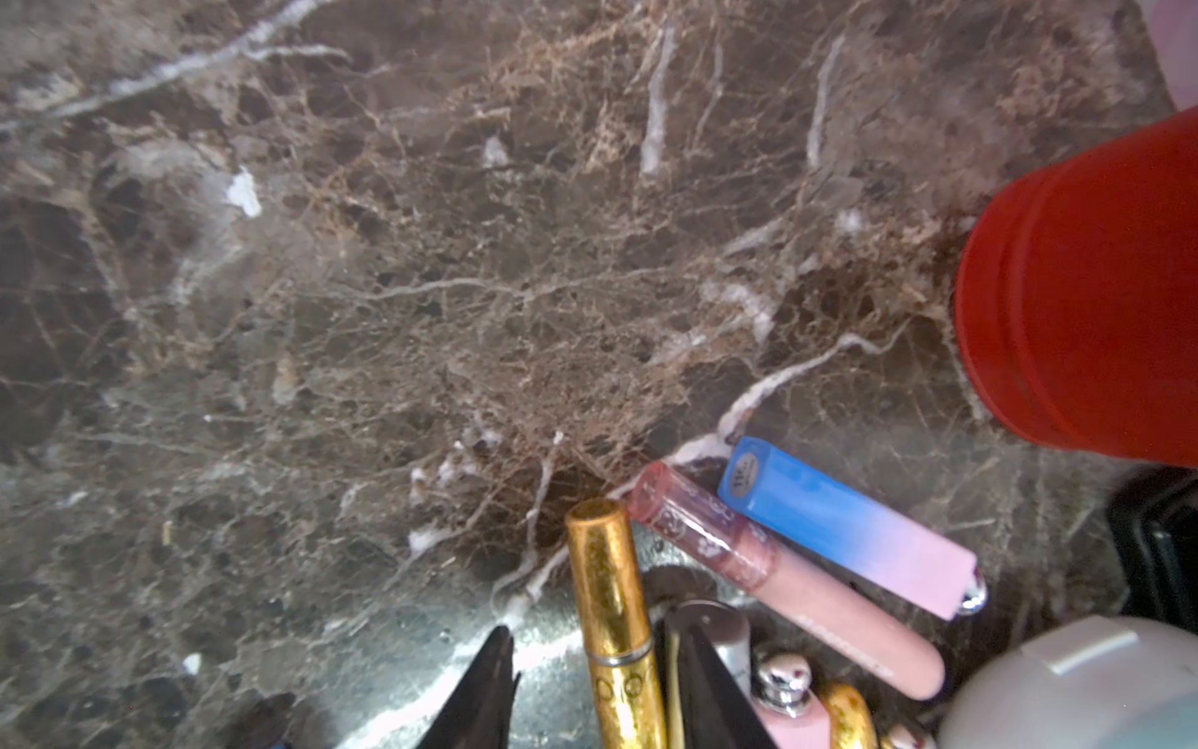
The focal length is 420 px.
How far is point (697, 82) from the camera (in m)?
0.130
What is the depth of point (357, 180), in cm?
11.8
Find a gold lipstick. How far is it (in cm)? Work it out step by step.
Location: (609, 594)
Endpoints: (583, 631), (648, 620)
Size in pixels = √((648 − 583)² + (631 − 620)²) = 66 px
True size ≈ 1.8 cm
Depth = focal length × true size / size in pixels = 420 × 1.8 / 66 = 11.5 cm
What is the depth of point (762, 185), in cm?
13.2
